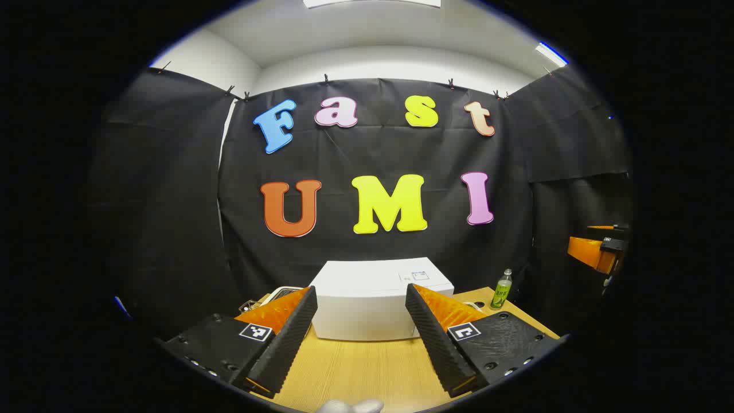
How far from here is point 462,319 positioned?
0.078m

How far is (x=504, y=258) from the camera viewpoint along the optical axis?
2.445 ft

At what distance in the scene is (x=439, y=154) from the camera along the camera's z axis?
2.656ft

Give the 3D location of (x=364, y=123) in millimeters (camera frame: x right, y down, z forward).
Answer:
(-6, -480, 803)

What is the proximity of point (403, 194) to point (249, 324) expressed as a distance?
0.790 metres

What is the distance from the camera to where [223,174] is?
28.60 inches

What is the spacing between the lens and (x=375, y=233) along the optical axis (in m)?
0.798

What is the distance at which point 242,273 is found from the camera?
0.736m

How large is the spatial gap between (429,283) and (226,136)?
3.986 ft

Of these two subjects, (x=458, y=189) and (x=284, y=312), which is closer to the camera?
(x=284, y=312)

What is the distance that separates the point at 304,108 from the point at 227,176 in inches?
22.25

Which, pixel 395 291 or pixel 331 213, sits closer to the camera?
pixel 395 291

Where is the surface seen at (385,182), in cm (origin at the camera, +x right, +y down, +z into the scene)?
(8.7, -14.3, 80.7)

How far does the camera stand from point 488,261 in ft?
2.492

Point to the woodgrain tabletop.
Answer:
[355, 367]

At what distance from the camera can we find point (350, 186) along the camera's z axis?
0.800 meters

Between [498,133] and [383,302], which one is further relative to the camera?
[498,133]

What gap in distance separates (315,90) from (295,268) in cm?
106.5
